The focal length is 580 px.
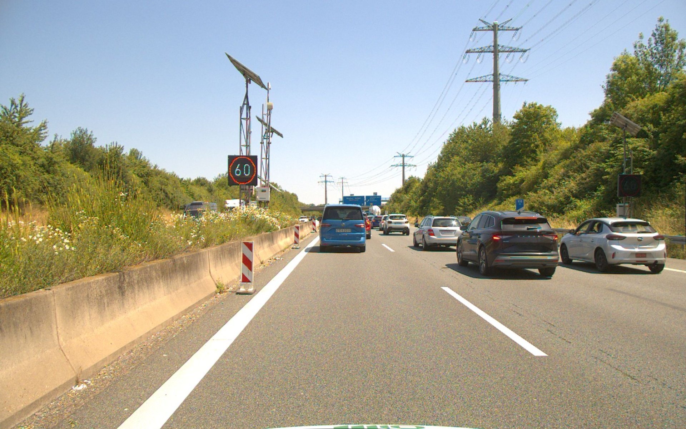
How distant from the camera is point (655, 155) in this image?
32.6m

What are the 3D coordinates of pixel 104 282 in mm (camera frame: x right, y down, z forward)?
(-2600, 728, 6144)

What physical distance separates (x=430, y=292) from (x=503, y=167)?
63586 mm

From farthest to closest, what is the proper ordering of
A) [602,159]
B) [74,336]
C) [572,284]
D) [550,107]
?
[550,107]
[602,159]
[572,284]
[74,336]

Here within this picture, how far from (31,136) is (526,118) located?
54100 mm

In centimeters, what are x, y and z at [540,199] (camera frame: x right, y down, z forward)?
(1531, -86, 4594)

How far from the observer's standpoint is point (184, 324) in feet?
26.0

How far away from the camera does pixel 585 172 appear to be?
134 ft

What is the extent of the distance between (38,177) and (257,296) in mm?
46952

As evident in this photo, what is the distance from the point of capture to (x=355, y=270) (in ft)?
50.9

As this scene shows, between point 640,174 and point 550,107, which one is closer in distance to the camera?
point 640,174

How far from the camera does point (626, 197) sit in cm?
2958

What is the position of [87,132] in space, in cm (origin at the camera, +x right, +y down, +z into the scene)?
(-3029, -867, 6689)

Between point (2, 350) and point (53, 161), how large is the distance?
5639cm

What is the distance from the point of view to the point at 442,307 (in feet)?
31.3

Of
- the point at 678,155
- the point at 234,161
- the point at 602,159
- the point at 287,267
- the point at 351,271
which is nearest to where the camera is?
the point at 351,271

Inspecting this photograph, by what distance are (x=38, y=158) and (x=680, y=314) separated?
53400mm

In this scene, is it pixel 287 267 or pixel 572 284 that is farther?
pixel 287 267

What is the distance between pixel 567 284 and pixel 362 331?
7.05 meters

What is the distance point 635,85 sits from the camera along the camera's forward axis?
44.9 m

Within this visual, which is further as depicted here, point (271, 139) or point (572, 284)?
point (271, 139)

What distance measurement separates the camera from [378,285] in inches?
483

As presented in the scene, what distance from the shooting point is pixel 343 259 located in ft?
62.9
